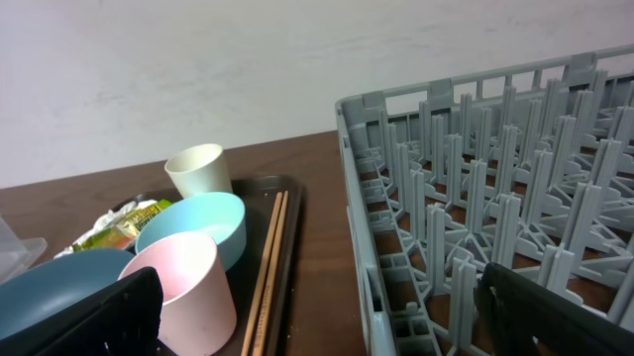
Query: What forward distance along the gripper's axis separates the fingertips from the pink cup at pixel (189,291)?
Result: 90 mm.
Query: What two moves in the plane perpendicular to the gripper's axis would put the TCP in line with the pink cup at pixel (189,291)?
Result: 84 mm left; 88 mm down.
